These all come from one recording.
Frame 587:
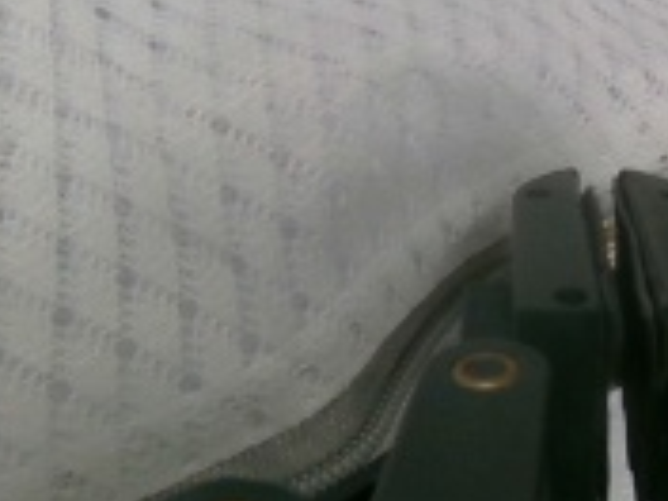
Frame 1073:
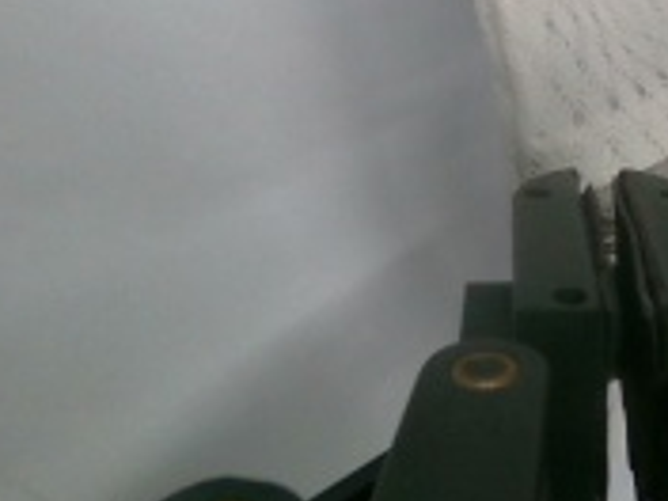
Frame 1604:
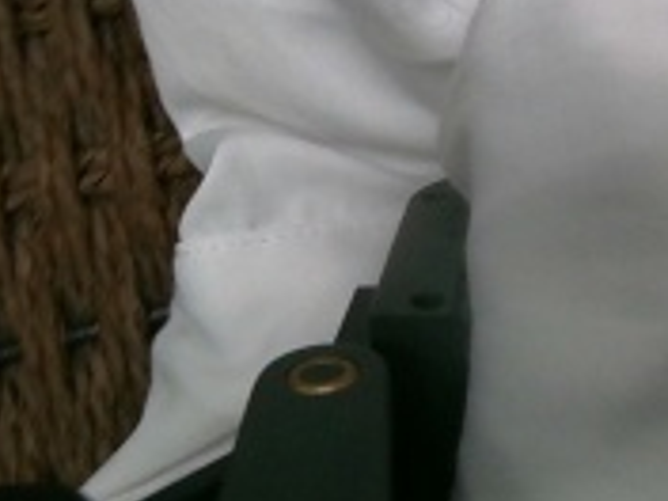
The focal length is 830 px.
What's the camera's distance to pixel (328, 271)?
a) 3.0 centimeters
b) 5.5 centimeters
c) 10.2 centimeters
c)
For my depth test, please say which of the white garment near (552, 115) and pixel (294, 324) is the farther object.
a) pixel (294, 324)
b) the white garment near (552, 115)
a)
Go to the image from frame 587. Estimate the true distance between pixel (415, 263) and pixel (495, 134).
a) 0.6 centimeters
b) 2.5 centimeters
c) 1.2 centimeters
b)
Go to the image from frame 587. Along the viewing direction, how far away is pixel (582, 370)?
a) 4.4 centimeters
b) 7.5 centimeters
b)
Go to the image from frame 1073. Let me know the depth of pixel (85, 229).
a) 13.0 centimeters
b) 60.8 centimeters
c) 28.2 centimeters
a)
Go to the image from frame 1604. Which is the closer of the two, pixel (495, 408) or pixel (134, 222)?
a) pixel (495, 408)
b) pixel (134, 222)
a)
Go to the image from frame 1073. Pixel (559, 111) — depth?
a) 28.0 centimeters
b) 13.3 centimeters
b)
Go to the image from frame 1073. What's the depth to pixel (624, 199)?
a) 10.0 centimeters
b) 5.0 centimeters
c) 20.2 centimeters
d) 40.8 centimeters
a)
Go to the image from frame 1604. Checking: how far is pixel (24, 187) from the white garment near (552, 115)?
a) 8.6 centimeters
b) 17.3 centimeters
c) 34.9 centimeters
a)
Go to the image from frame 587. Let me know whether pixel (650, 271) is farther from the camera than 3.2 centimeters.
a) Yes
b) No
a)
